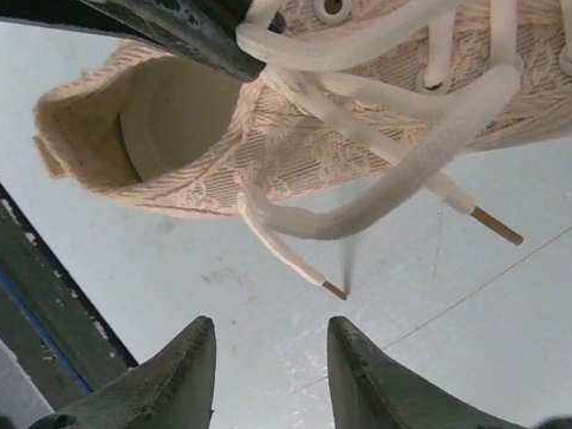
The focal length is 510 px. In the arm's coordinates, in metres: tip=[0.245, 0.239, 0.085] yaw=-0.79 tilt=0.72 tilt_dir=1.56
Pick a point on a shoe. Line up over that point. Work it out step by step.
Shoe: pixel (422, 71)
Going straight down, the gripper lands at: (371, 243)
Error right in the image ≈ 0.033 m
Error up in the image ≈ 0.069 m
Image right, in the arm's axes = (cos(yaw), sin(yaw)) = (cos(-0.79), sin(-0.79)) = (0.704, -0.710)
Image up, in the arm's axes = (-sin(yaw), cos(yaw)) = (0.710, 0.704)
Move = error right × image right + error up × image up = 0.033 × (0.704, -0.710) + 0.069 × (0.710, 0.704) = (0.072, 0.025) m
Target = tip + move = (0.245, 0.239) + (0.072, 0.025) = (0.317, 0.264) m
Length of the move = √(0.072² + 0.025²) = 0.076 m
Lined up before moving (within 0.02 m)? 0.076 ≥ 0.02, so no
